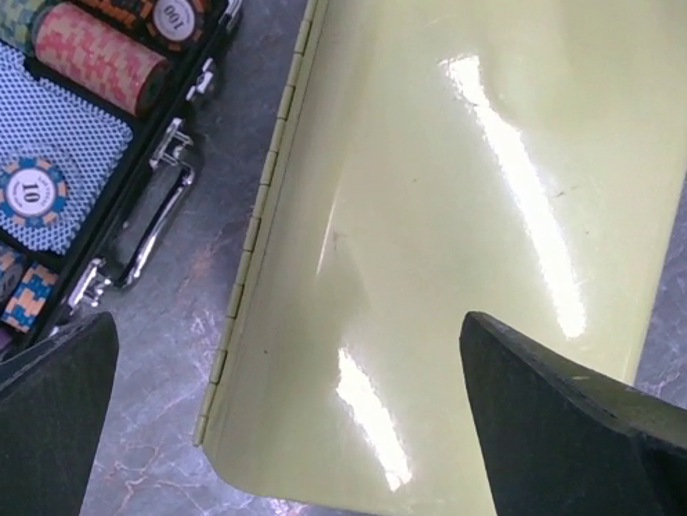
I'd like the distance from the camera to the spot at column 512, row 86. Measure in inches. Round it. 8 inches
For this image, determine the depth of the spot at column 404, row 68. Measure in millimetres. 203 millimetres
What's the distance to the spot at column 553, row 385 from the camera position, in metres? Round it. 0.10 metres
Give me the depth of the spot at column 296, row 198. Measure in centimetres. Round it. 20 centimetres
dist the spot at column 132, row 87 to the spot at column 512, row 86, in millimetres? 219 millimetres
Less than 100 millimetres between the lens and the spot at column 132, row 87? no
